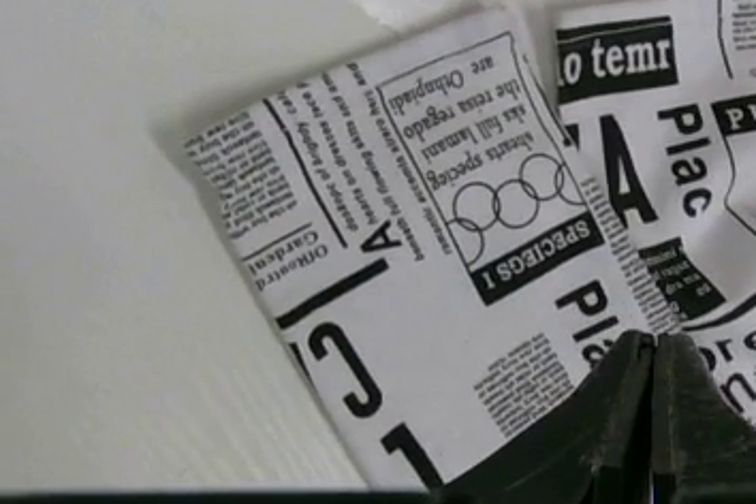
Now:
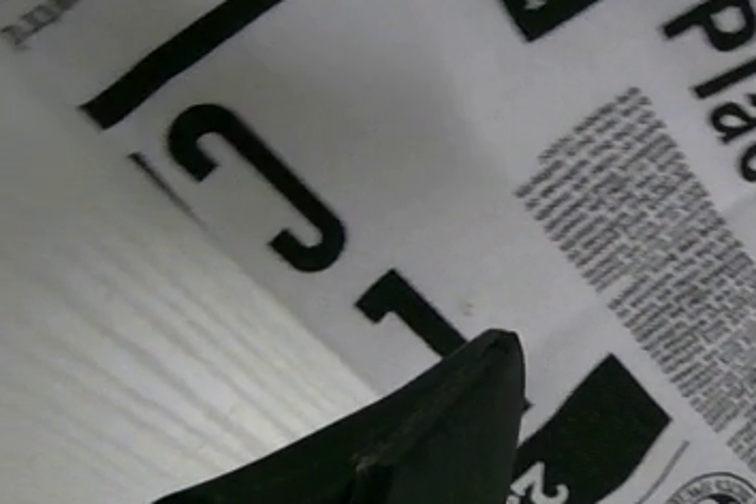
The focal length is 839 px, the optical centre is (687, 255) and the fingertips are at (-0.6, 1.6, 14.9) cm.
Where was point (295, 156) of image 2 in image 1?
[364, 354]
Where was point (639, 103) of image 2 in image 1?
[543, 342]
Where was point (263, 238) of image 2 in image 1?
[341, 395]
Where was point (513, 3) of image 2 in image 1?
[481, 285]
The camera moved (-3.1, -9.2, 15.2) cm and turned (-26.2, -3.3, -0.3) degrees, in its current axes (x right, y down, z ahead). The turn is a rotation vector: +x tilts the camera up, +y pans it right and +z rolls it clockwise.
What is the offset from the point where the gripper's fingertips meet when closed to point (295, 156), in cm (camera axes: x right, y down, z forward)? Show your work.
In image 1: (364, 354)
Lens distortion: small
Without the rotation = (364, 354) rotated by (26.2, 3.3, 0.3) degrees = (404, -41)
Disparity in y = -41 - 156 = -197 px
Pixels from centre = -41 - 255 = -296 px
Depth = (focal length × move down - pixels from centre × move ahead) / disparity = (839 × (-9.2) - (-296) × 15.2) / (-197) = (-7718.8 - (-4499.2)) / (-197) = -3219.6 / (-197) = 16.3 cm
Right of the camera = (x - centre x) × depth / focal length = (295 - 687) × 16.3 / 839 = -7.6 cm
Down from the camera = (y - centre y) × depth / focal length = (156 - 255) × 16.3 / 839 = -1.9 cm
From the fingertips = (right, down, depth) - fingertips = (-7.6, -1.9, 16.3) - (-0.6, 1.6, 14.9) = (-7.0, -3.5, 1.4) cm
Between the fingers? no
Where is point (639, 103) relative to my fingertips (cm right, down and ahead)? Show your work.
In image 1: (543, 342)
Lens distortion: small
Without the rotation = (543, 342) rotated by (26.2, 3.3, 0.3) degrees = (587, -55)
Disparity in y = -55 - 103 = -158 px
Pixels from centre = -55 - 255 = -310 px
Depth = (focal length × move down - pixels from centre × move ahead) / disparity = (839 × (-9.2) - (-310) × 15.2) / (-158) = (-7718.8 - (-4712)) / (-158) = -3006.8 / (-158) = 19.0 cm
Right of the camera = (x - centre x) × depth / focal length = (639 - 687) × 19.0 / 839 = -1.1 cm
Down from the camera = (y - centre y) × depth / focal length = (103 - 255) × 19.0 / 839 = -3.4 cm
From the fingertips = (right, down, depth) - fingertips = (-1.1, -3.4, 19.0) - (-0.6, 1.6, 14.9) = (-0.5, -5.0, 4.1) cm
Between the fingers? no
